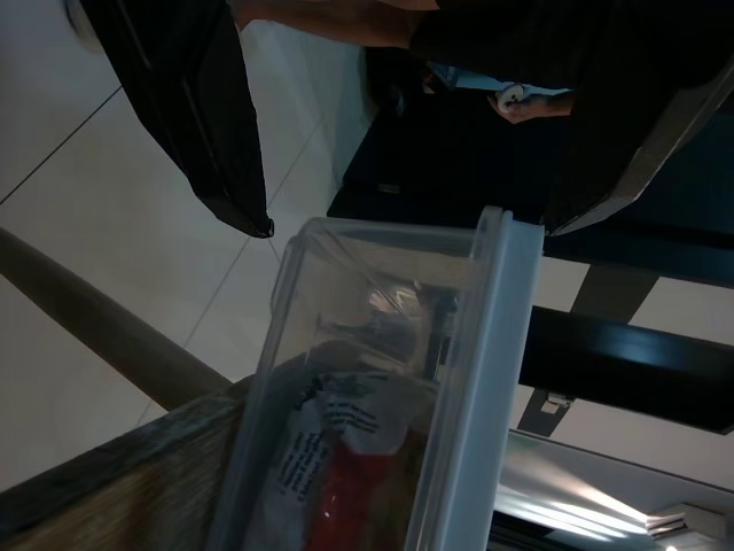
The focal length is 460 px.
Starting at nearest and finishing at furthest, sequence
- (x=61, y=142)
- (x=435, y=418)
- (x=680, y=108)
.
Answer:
(x=680, y=108)
(x=435, y=418)
(x=61, y=142)

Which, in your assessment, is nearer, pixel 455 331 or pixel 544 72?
pixel 455 331

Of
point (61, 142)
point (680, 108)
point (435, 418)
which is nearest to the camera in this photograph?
point (680, 108)

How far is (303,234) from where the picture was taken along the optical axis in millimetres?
117

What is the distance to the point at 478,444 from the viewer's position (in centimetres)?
9.3

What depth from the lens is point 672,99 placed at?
2.58 inches

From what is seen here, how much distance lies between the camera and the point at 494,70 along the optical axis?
0.976 metres

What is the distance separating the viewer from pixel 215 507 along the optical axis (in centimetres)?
11.4

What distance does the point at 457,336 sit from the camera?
0.328 feet

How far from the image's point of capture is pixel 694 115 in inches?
2.67

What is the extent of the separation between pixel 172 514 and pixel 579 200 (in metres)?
0.111

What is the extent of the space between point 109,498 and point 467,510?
0.066 meters

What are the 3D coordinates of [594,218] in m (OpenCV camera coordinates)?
(0.049, -0.014, 0.098)

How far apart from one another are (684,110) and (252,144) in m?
0.079

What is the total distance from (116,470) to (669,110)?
0.109 meters

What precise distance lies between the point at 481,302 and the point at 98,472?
0.081 metres

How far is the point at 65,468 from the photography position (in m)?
0.080

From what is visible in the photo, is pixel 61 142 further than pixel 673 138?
Yes

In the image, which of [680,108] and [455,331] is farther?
[455,331]

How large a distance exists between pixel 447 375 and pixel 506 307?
0.020m

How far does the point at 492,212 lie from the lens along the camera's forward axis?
0.348 feet

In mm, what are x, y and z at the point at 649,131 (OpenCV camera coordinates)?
(44, -24, 71)

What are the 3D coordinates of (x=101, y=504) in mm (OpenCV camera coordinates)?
(-45, 37, 76)
